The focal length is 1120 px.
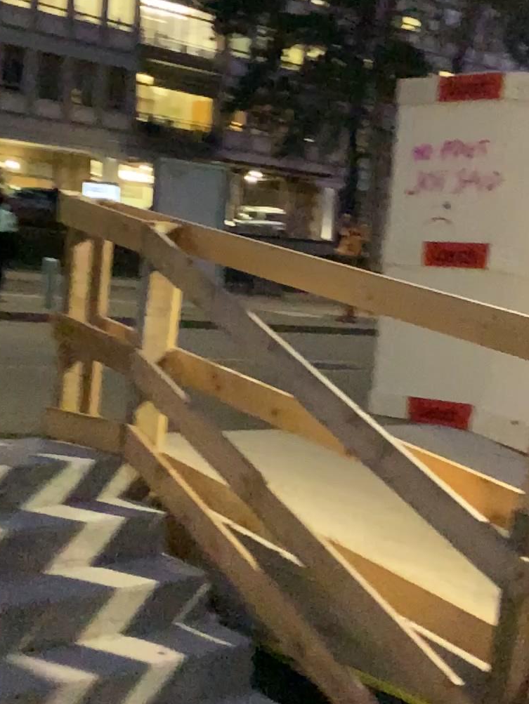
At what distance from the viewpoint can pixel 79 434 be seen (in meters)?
4.70

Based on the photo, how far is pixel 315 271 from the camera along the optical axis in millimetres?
3825

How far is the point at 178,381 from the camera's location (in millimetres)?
4341

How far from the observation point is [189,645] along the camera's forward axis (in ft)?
12.8

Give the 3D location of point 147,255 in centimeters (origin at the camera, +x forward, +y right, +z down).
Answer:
(436, -46, -38)

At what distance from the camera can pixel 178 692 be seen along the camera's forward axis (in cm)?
377

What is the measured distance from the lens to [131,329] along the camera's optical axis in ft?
15.2

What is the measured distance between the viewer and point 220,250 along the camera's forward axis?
13.9ft

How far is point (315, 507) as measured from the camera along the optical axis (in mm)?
3839

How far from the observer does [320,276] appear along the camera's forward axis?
12.4 ft

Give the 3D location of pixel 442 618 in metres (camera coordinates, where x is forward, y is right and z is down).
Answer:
(3.58, 0.57, 0.86)

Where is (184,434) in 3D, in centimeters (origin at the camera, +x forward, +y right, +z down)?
(431, -31, 32)
